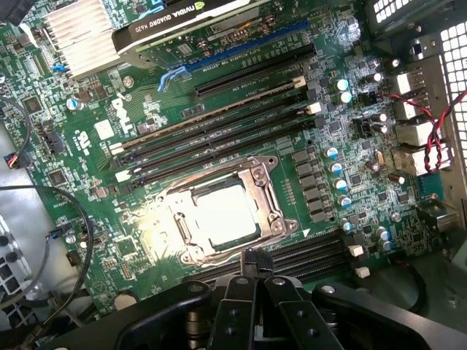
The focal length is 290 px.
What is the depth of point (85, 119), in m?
0.224
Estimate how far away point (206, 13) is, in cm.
14.0
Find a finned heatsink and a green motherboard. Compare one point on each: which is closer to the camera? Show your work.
Finned heatsink: at (80, 29), depth ≈ 20.0 cm
Green motherboard: at (265, 135), depth ≈ 22.0 cm
Depths: 20.0 < 22.0
Closer: finned heatsink
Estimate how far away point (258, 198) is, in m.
0.227
